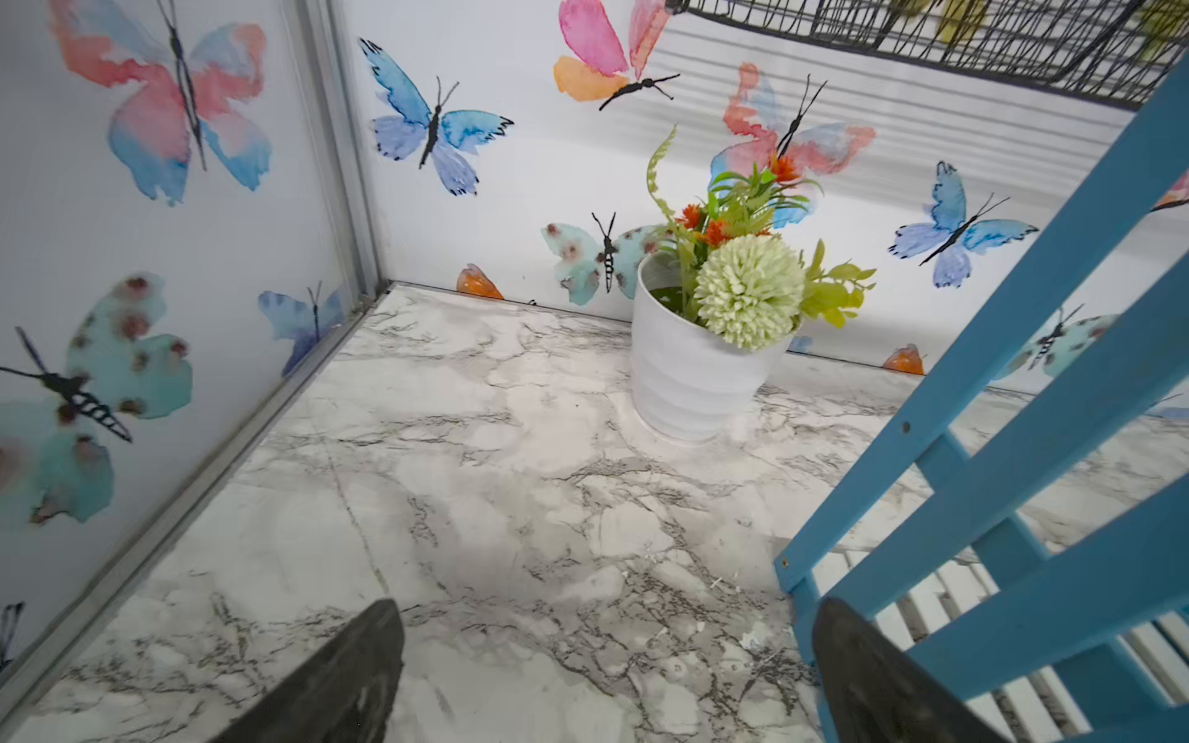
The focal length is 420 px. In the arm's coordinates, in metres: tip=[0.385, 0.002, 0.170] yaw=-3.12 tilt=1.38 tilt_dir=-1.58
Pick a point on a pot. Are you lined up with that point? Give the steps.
Pot: pixel (695, 378)
Going straight down, the gripper lands: below the image
Error right in the image ~ 0.082 m
Error up in the image ~ 0.192 m
Image right, in the arm's axes = (cos(yaw), sin(yaw)) = (cos(-3.12), sin(-3.12)) = (-1.000, -0.022)
Image up, in the arm's axes = (-sin(yaw), cos(yaw)) = (0.022, -1.000)
Move = error right * image right + error up * image up = 0.082 * (-1.000, -0.022) + 0.192 * (0.022, -1.000) = (-0.078, -0.194) m
Goal = tip + move = (0.385, 0.002) + (-0.078, -0.194) = (0.307, -0.192) m
Distance to move = sqrt((-0.078)**2 + (-0.194)**2) = 0.209 m
Lined up (within 0.02 m)? 0.209 >= 0.02, so no
